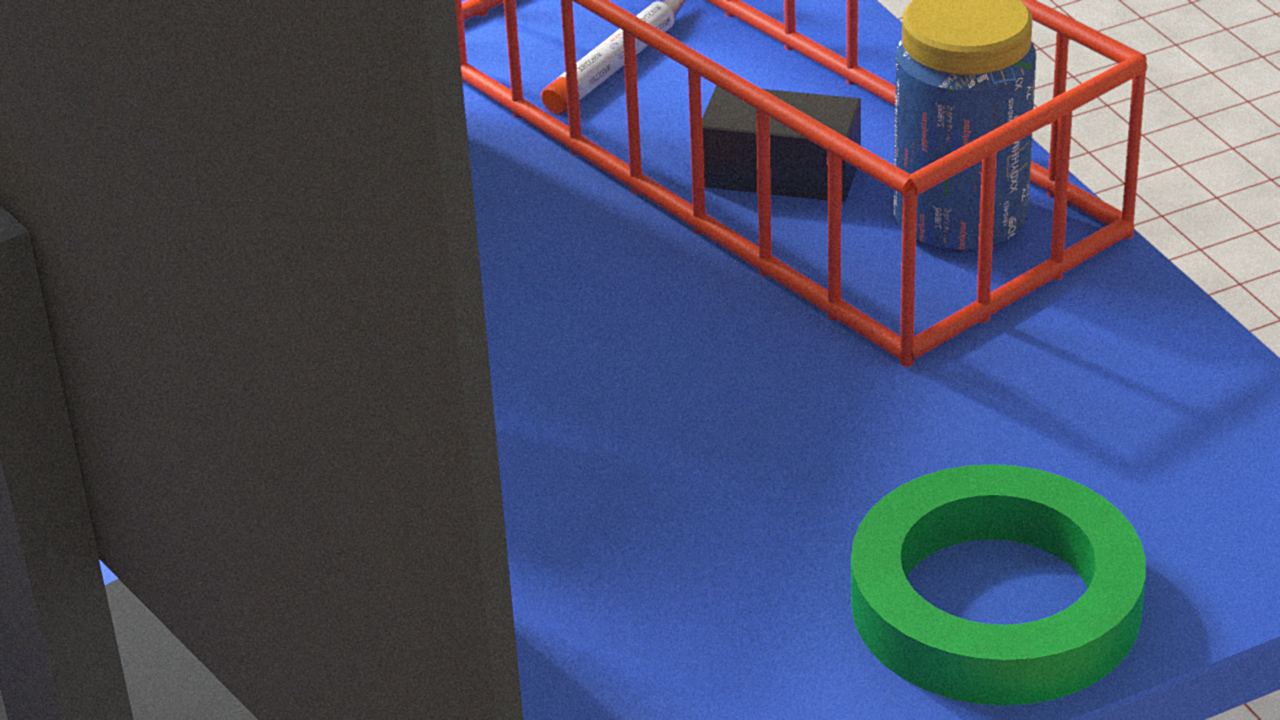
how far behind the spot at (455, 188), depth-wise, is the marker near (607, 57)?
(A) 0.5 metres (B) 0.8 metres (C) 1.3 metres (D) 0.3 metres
B
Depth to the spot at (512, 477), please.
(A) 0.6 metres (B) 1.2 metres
B
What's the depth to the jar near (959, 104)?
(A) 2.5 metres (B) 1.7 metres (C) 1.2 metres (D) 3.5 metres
C
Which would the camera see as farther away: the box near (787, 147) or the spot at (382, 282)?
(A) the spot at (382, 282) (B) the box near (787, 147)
B
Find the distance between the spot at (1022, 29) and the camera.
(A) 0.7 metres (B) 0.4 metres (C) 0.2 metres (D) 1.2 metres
D
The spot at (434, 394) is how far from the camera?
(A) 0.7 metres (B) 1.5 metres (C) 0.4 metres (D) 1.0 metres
A
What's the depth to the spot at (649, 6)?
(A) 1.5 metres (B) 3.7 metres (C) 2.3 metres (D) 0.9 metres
A
